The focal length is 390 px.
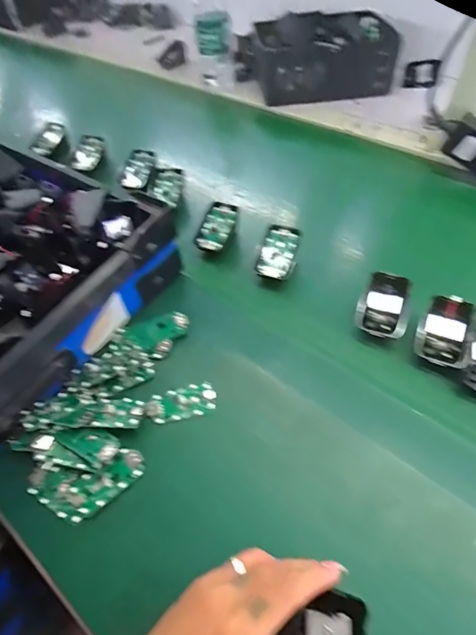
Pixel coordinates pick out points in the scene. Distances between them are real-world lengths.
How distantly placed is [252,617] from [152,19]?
52.94 inches

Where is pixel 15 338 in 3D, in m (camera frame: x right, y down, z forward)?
(-0.197, 0.018, 0.346)

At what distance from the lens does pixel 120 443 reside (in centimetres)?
35.7

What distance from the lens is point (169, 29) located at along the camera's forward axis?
1142 millimetres

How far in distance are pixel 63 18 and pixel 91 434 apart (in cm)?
147.7

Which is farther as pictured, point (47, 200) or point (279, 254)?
point (279, 254)

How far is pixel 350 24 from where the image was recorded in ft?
2.501

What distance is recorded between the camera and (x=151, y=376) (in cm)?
39.8

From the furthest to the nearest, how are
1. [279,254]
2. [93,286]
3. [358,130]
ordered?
[358,130]
[279,254]
[93,286]

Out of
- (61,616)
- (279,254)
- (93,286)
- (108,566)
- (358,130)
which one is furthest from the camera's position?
(358,130)

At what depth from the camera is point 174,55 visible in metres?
0.931

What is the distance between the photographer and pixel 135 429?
1.189 feet

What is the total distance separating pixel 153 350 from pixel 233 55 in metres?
0.697

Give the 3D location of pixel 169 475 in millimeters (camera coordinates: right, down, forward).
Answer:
(-60, 138, 343)

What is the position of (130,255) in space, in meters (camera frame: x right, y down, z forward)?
(-0.108, -0.062, 0.394)

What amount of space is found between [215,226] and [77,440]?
29.9cm

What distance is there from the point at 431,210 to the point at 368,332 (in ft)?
1.357

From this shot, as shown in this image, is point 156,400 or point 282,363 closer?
point 156,400

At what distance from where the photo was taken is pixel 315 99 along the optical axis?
2.319 feet

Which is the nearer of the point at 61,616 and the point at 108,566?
the point at 108,566

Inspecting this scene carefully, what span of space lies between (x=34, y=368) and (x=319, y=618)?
29.8cm

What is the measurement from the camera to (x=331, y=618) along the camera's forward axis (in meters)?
0.263

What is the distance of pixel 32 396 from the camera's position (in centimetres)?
36.6
